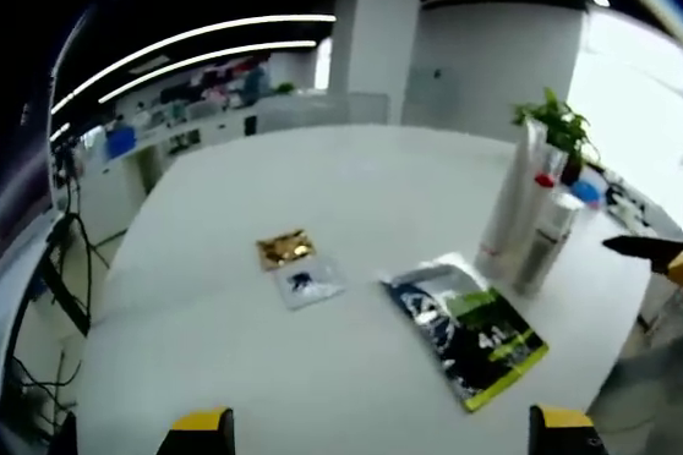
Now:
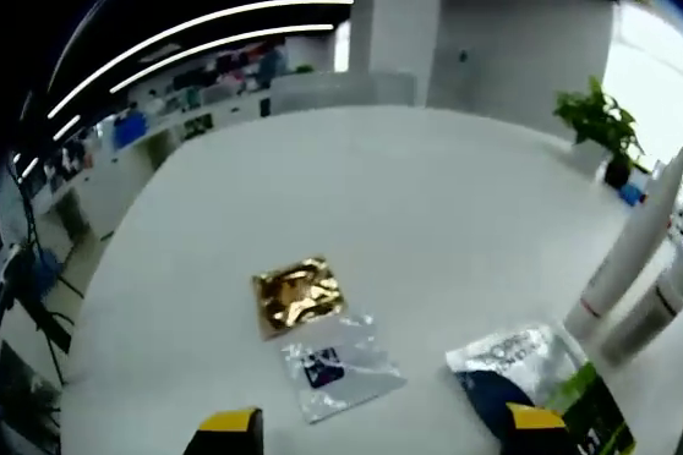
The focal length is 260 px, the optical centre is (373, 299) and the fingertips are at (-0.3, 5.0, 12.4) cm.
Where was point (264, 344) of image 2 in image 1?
[263, 274]
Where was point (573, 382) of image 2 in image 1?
[473, 295]
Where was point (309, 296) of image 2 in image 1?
[293, 249]
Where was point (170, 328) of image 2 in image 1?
[193, 272]
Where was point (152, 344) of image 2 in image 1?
[178, 282]
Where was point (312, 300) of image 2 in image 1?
[295, 251]
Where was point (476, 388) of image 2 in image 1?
[397, 294]
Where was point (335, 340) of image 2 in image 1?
[309, 269]
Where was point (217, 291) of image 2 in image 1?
[229, 250]
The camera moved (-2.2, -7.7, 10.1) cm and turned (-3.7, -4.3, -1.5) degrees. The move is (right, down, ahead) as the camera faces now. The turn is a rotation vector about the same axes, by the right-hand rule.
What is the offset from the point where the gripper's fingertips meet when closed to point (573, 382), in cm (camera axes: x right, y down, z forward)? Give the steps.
Match in image 1: (473, 295)
Lens distortion: too large to triangulate
Estimated depth ~ 14.4 cm
Right of the camera ~ 14.9 cm
Down from the camera ~ 6.2 cm
Offset = (right, down, depth) - fingertips = (14.9, 6.2, 14.4) - (-0.3, 5.0, 12.4) = (15.2, 1.2, 2.0) cm
Between the fingers? no
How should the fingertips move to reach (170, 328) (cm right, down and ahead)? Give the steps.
Match in image 1: (193, 272)
Lens distortion: too large to triangulate
Estimated depth ~ 16.2 cm
Right of the camera ~ -16.4 cm
Down from the camera ~ 2.3 cm
Offset = (right, down, depth) - fingertips = (-16.4, 2.3, 16.2) - (-0.3, 5.0, 12.4) = (-16.1, -2.7, 3.8) cm
Between the fingers? no
